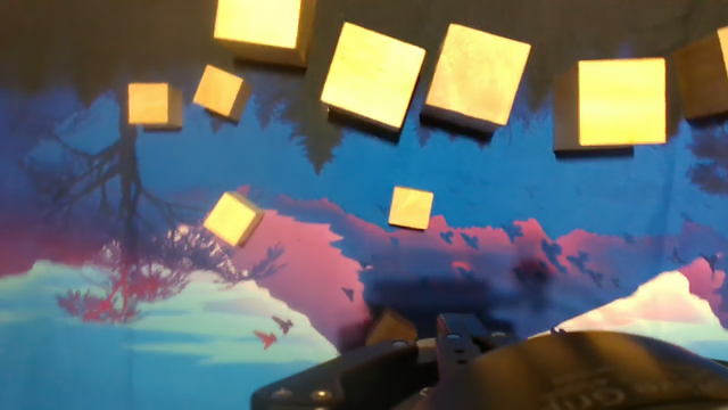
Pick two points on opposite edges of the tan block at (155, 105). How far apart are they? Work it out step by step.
Real size ~ 3.3 cm
Opposite edges: (155, 83), (155, 126)
Size in pixels = 126 - 83 = 43 px
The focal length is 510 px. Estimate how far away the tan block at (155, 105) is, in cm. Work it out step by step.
Depth = focal length * real size / size in pixels = 510 * 3.3 / 43 = 39.1 cm
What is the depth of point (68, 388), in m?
0.431
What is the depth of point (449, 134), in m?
0.421
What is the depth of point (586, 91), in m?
0.361
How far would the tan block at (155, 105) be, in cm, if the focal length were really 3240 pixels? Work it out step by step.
Depth = focal length * real size / size in pixels = 3240 * 3.3 / 43 = 248.7 cm
